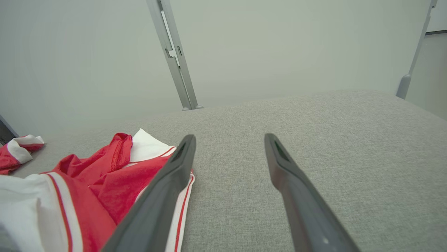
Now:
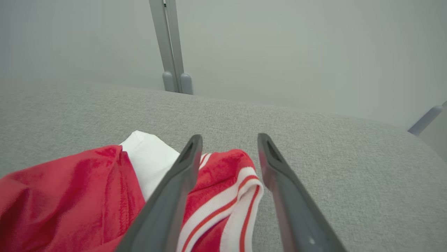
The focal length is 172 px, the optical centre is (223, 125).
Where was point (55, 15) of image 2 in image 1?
[99, 86]
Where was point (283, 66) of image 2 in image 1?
[270, 79]
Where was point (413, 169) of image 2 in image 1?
[366, 101]
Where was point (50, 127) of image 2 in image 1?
[132, 134]
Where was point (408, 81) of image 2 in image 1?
[369, 63]
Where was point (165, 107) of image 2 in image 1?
[198, 112]
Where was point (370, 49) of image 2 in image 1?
[328, 49]
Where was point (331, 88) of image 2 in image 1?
[313, 85]
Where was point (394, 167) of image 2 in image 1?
[352, 102]
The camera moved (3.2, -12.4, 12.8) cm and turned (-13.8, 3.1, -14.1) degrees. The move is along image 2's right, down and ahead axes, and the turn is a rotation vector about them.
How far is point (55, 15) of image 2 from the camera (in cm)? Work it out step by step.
Same point in image 1: (99, 86)
Lens distortion: too large to triangulate
Depth by eye: about 52.4 cm
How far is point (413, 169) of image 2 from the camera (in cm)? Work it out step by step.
Same point in image 1: (366, 101)
Lens distortion: too large to triangulate
Depth by eye: about 22.4 cm
